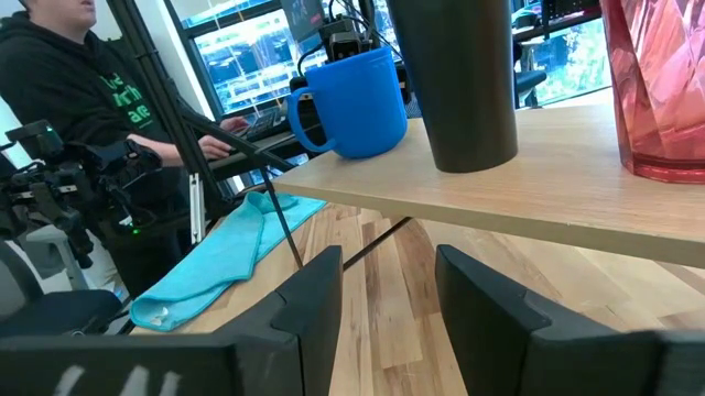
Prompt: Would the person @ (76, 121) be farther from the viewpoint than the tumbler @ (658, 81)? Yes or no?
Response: yes

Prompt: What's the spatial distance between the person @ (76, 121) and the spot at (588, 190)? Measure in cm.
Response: Around 106.1 centimeters, point to point.

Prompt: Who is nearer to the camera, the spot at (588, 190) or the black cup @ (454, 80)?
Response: the spot at (588, 190)

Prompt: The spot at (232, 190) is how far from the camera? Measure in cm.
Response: Maybe 94.7 centimeters.

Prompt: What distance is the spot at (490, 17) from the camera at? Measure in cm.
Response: Estimated at 20.8 centimeters.

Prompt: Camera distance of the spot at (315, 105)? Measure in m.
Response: That's 0.337 meters.

